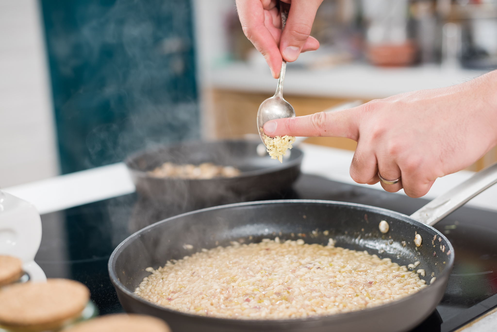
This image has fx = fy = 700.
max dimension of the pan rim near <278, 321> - 27.5 cm
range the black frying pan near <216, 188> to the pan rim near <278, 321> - 32.4 cm
